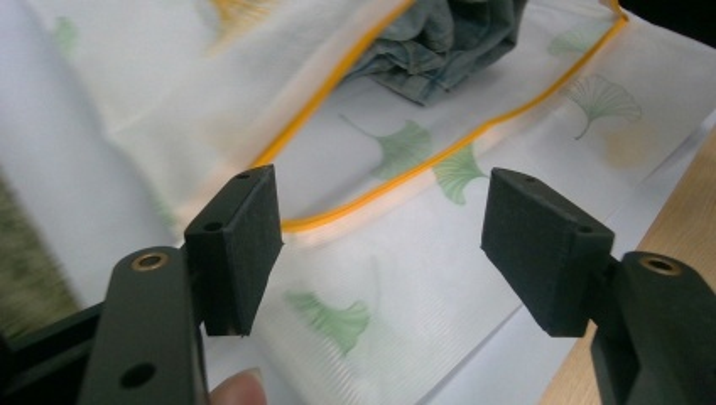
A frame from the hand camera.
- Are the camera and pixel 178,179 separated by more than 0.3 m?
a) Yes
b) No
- b)
